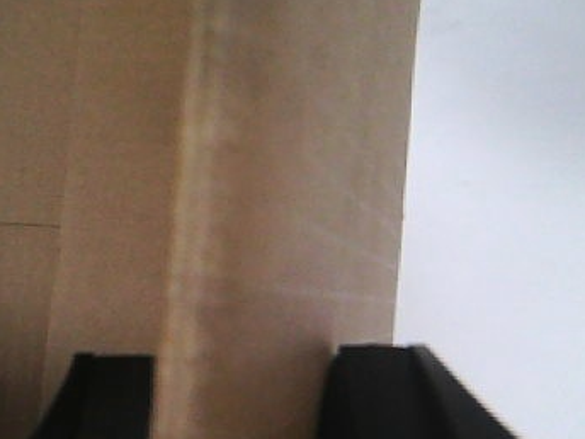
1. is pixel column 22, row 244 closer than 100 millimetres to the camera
No
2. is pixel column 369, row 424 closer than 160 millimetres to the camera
Yes
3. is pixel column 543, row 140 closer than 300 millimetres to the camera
No
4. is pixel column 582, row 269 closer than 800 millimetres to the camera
Yes
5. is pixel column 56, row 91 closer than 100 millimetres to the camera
No
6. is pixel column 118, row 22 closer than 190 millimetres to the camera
No
